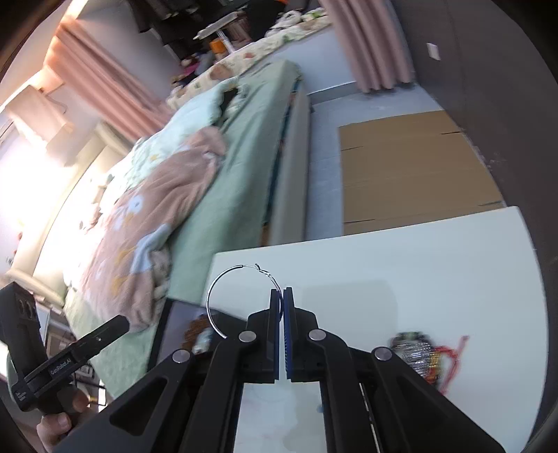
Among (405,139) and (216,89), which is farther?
(405,139)

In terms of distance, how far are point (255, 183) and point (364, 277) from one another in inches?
14.47

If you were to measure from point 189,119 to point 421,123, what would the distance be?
1115 mm

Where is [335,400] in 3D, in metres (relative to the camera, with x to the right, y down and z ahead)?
(0.016, 0.047, 0.047)

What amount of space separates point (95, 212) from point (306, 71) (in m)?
1.761

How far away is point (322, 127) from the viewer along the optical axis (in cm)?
119.7

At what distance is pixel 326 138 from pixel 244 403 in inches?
48.84

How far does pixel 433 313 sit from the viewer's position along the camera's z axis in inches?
6.06

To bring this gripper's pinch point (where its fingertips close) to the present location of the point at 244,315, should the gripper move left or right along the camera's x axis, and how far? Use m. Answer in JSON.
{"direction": "left", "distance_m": 0.044}

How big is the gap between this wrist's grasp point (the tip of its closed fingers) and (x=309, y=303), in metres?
0.108

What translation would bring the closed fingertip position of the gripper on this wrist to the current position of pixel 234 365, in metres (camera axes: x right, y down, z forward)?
(-0.016, 0.007, -0.066)

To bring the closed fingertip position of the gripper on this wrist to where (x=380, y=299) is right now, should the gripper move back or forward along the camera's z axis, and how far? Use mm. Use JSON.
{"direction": "forward", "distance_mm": 61}

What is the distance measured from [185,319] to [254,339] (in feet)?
0.801

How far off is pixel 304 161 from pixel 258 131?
1.176 ft

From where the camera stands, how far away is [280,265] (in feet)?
0.886

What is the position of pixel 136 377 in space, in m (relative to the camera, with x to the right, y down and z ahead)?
(-0.285, 0.278, 0.289)

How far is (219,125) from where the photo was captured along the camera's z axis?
0.675 m

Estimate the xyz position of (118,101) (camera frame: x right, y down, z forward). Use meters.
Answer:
(-1.521, -1.300, 1.279)

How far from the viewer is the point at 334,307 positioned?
0.690 feet

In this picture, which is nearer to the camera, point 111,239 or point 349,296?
point 349,296

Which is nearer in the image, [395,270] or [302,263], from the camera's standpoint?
[395,270]

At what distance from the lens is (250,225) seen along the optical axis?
0.458 m

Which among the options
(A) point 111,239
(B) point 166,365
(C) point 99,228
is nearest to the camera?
(B) point 166,365

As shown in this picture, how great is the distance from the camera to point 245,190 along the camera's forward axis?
461mm

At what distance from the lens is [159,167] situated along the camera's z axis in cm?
50.0

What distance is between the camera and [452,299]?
14.9cm

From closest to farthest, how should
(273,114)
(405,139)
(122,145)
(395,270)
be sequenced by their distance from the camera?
(395,270), (273,114), (405,139), (122,145)
